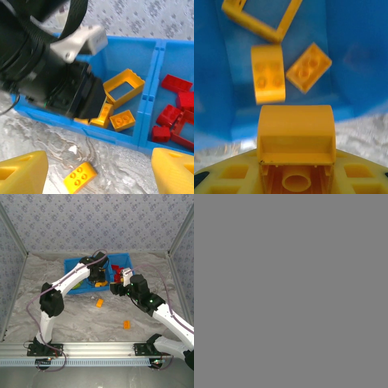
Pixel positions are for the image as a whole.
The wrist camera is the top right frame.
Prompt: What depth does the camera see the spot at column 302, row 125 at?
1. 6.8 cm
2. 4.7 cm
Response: 1. 6.8 cm

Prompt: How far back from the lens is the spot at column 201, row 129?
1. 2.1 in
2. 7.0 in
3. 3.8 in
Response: 3. 3.8 in

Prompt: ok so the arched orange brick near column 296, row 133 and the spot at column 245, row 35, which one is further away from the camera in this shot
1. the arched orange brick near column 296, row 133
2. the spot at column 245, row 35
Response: 2. the spot at column 245, row 35

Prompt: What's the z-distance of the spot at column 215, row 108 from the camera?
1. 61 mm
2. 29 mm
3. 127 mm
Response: 3. 127 mm

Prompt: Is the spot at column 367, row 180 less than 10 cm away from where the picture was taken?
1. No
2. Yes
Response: 2. Yes

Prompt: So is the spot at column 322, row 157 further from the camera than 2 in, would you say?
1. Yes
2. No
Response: 1. Yes

